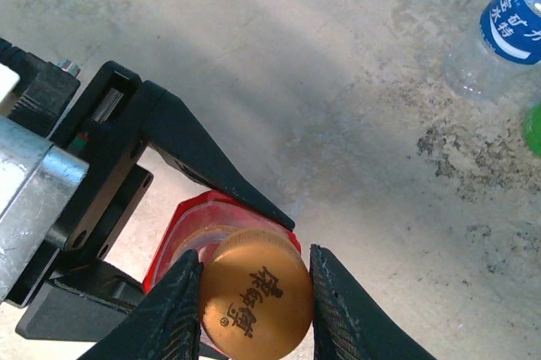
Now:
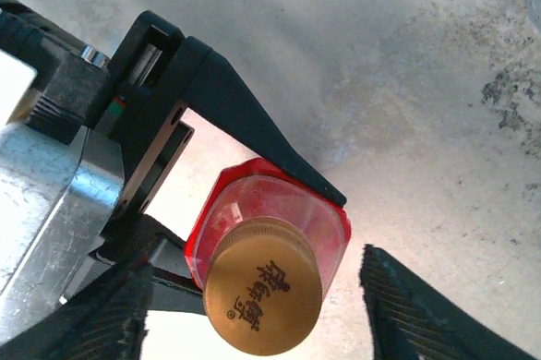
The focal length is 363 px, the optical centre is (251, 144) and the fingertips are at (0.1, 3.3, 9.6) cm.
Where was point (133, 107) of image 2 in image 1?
[96, 139]
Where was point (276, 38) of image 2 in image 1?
[232, 103]
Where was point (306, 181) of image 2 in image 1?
[257, 206]
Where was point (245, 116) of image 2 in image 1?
[196, 145]
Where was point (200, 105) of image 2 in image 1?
[157, 135]
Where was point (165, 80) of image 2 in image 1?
[126, 115]
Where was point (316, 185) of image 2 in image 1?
[265, 209]
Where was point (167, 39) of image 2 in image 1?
[128, 82]
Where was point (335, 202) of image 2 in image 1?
[284, 225]
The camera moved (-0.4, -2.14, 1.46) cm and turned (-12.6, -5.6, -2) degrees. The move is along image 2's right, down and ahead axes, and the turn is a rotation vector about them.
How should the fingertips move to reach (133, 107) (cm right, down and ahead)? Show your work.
In image 1: (96, 139)
Lens distortion: small
Without the rotation = (96, 139) rotated by (12.6, 5.6, 2) degrees = (134, 54)
Disparity in y = 54 - 107 = -53 px
Pixels from centre = 54 - 144 = -90 px
Depth = (focal length * move down - pixels from centre * move ahead) / disparity = (363 * (-2.14) - (-90) * 1.46) / (-53) = (-776.82 - (-131.4)) / (-53) = -645.42 / (-53) = 12.2 cm
Right of the camera = (x - centre x) * depth / focal length = (133 - 251) * 12.2 / 363 = -4.0 cm
Down from the camera = (y - centre y) * depth / focal length = (107 - 144) * 12.2 / 363 = -1.2 cm
From the fingertips = (right, down, depth) - fingertips = (-4.0, -1.2, 12.2) - (0.1, 3.3, 9.6) = (-4.1, -4.5, 2.6) cm
Between the fingers? no
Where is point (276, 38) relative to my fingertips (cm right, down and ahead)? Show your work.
In image 1: (232, 103)
Lens distortion: small
Without the rotation = (232, 103) rotated by (12.6, 5.6, 2) degrees = (271, 19)
Disparity in y = 19 - 38 = -19 px
Pixels from centre = 19 - 144 = -125 px
Depth = (focal length * move down - pixels from centre * move ahead) / disparity = (363 * (-2.14) - (-125) * 1.46) / (-19) = (-776.82 - (-182.5)) / (-19) = -594.32 / (-19) = 31.3 cm
Right of the camera = (x - centre x) * depth / focal length = (276 - 251) * 31.3 / 363 = 2.2 cm
Down from the camera = (y - centre y) * depth / focal length = (38 - 144) * 31.3 / 363 = -9.1 cm
From the fingertips = (right, down, depth) - fingertips = (2.2, -9.1, 31.3) - (0.1, 3.3, 9.6) = (2.1, -12.4, 21.7) cm
Between the fingers? no
